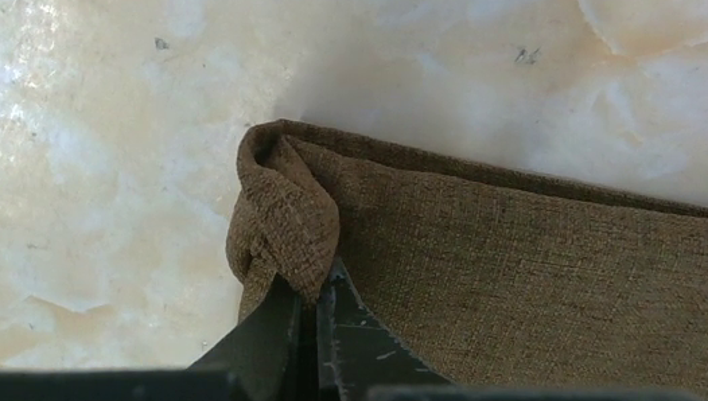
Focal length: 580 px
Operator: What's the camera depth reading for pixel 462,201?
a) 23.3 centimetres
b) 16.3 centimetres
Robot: b
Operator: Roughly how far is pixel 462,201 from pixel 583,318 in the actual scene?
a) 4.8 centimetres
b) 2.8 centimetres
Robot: a
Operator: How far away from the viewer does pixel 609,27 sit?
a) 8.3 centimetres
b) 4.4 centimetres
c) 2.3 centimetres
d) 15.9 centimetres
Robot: d
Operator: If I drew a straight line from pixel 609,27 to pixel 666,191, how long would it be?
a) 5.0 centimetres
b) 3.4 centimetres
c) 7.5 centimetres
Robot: a
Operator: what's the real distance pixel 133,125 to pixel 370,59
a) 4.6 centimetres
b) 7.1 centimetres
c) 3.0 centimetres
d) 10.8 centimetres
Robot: b
